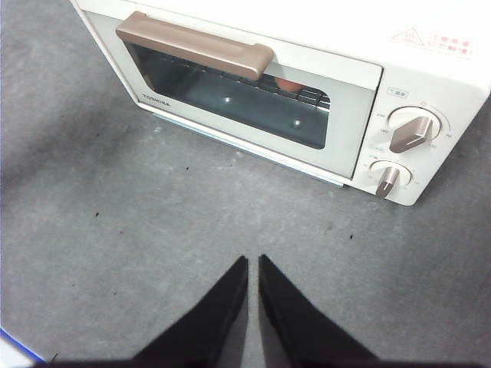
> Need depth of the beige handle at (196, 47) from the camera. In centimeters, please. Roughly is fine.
27
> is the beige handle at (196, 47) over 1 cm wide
yes
